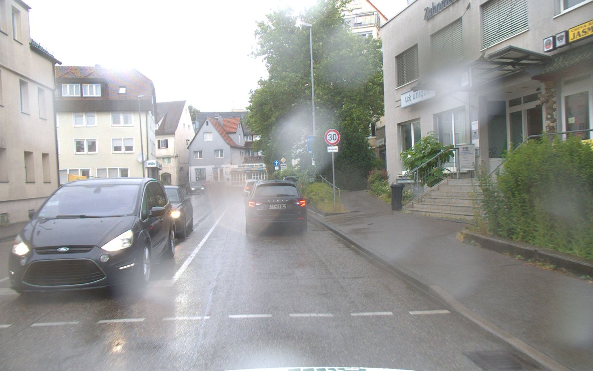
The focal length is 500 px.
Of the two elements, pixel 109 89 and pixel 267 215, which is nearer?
pixel 267 215

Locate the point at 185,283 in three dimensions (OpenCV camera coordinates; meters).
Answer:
(-1.81, 1.49, 7.76)

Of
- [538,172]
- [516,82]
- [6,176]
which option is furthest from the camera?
[6,176]

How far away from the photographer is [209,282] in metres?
7.85

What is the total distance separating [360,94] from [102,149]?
32.9 m

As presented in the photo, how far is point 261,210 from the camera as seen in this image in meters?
13.2

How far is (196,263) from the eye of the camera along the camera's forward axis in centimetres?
968

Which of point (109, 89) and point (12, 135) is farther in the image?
point (109, 89)

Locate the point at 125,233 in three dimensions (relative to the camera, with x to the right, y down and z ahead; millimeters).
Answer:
(-2459, 676, 6981)

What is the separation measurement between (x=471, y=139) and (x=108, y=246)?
1471cm

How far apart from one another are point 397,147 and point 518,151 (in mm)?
14371

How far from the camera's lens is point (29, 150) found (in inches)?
872

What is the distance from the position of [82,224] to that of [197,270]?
2.61m

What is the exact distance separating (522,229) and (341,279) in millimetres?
3750

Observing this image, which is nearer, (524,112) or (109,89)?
(524,112)

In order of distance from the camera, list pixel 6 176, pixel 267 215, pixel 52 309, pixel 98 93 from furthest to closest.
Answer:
pixel 98 93 → pixel 6 176 → pixel 267 215 → pixel 52 309

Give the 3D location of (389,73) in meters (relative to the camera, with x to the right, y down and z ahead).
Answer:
(4.40, -5.22, 25.02)

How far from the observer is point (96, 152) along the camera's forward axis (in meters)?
57.6

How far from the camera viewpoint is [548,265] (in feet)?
24.4

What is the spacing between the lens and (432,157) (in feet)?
59.3

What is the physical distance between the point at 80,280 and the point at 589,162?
8499mm

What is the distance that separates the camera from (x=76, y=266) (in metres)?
6.46

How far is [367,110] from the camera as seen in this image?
37237 mm
